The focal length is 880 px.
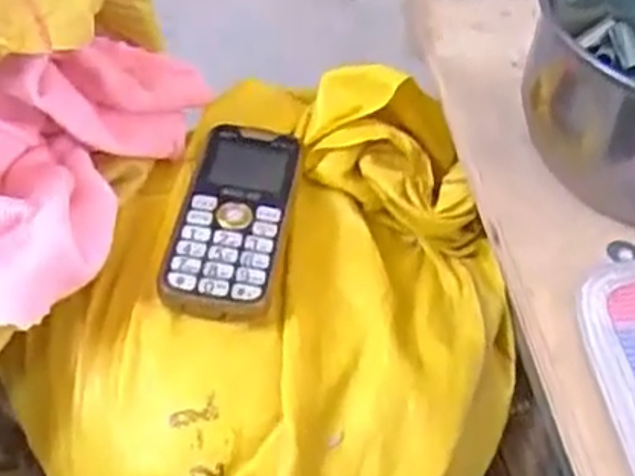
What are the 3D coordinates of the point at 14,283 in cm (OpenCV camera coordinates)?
(-14.2, 2.1, 43.2)

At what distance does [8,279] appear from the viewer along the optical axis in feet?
1.412

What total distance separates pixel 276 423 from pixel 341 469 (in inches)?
1.52

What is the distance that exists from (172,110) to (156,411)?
182mm

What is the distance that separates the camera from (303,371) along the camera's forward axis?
0.459m

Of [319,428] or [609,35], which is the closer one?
[319,428]

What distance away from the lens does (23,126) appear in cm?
48.1

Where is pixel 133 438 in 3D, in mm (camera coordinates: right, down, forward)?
(-87, 95, 440)

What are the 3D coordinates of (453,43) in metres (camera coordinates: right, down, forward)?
(0.091, -0.131, 0.582)

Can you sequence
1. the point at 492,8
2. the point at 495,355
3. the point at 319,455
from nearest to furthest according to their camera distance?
the point at 319,455, the point at 495,355, the point at 492,8

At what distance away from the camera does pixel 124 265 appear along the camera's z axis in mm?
483

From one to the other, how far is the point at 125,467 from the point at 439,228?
0.216m

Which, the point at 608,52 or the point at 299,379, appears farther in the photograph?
the point at 608,52

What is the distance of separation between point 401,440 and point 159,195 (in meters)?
0.192

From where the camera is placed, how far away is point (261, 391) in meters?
0.447

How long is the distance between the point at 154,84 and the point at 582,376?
11.44 inches

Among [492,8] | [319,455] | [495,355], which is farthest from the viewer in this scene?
[492,8]

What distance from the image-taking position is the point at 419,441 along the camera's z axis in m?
0.451

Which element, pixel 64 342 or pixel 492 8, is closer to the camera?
pixel 64 342

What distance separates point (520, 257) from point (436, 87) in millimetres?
153

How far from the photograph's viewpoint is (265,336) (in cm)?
46.4

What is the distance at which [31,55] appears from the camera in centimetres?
41.5

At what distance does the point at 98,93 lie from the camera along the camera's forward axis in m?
0.497
